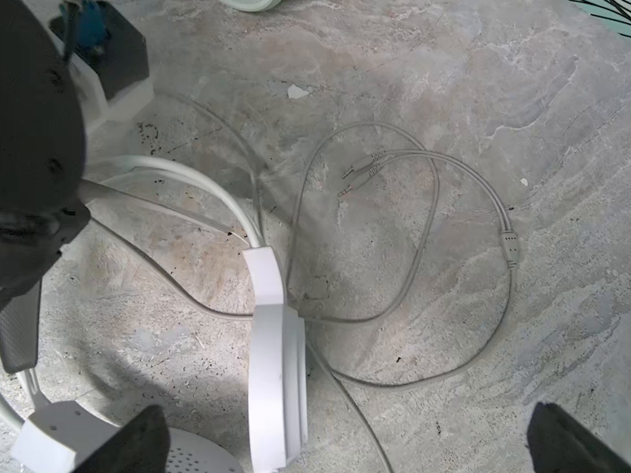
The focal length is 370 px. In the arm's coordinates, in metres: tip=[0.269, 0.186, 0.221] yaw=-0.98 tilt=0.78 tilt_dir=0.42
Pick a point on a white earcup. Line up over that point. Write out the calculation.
White earcup: at (201, 465)
Where the gripper would land: (305, 371)
Gap right in the picture ≈ -0.063 m
Gap up in the picture ≈ -0.053 m
Picture right, in the arm's axes = (cos(yaw), sin(yaw)) = (cos(-0.98), sin(-0.98)) = (0.557, -0.830)
Picture up, in the arm's axes = (-sin(yaw), cos(yaw)) = (0.830, 0.557)
Move = gap right · picture right + gap up · picture up = -0.063 · (0.557, -0.830) + (-0.053) · (0.830, 0.557) = (-0.079, 0.023) m
Goal = tip + move = (0.269, 0.186) + (-0.079, 0.023) = (0.190, 0.209) m
Length of the move = √((-0.079)² + 0.023²) = 0.082 m
Lined up to begin with (within 0.02 m)? 0.082 ≥ 0.02, so no
